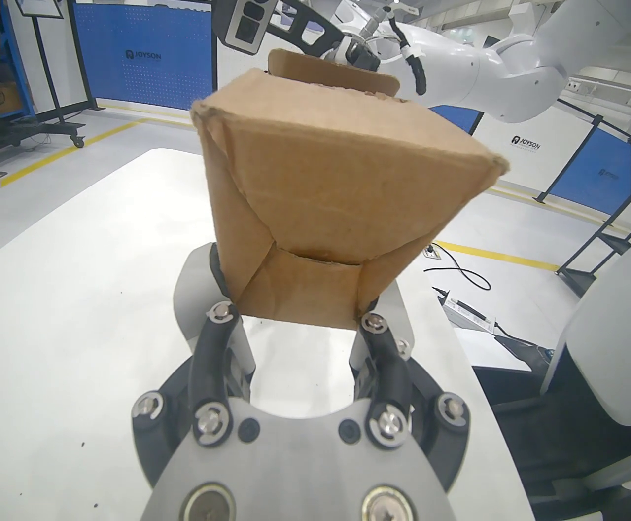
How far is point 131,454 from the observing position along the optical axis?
0.157 meters

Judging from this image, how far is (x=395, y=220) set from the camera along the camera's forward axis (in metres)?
0.067

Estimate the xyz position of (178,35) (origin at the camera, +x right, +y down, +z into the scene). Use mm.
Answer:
(-1229, -2293, 2181)

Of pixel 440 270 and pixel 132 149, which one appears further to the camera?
pixel 132 149

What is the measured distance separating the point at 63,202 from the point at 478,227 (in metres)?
3.045

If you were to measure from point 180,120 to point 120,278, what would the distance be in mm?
3250

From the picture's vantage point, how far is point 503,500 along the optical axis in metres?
0.177

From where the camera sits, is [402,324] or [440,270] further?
[440,270]

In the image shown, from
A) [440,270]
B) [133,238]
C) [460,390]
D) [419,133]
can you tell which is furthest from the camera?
[440,270]

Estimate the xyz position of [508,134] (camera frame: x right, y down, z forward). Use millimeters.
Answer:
(2444, -1535, 2619)

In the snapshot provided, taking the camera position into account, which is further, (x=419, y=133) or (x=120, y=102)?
(x=120, y=102)

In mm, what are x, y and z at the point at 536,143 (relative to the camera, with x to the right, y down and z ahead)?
(2839, -1464, 2622)

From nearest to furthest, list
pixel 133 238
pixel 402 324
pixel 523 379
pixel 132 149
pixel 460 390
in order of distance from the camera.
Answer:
pixel 402 324
pixel 460 390
pixel 133 238
pixel 523 379
pixel 132 149

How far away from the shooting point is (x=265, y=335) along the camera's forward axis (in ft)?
0.833

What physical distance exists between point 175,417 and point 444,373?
0.297 m

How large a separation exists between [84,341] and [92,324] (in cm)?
1.9

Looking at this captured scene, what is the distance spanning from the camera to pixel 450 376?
26.6cm

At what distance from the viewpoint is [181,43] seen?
2224 millimetres

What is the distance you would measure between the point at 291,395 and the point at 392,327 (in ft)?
0.524

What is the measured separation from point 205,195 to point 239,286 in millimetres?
405

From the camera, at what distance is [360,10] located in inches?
9.58

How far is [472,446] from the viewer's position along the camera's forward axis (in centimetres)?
21.1

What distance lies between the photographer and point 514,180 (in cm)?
296.6
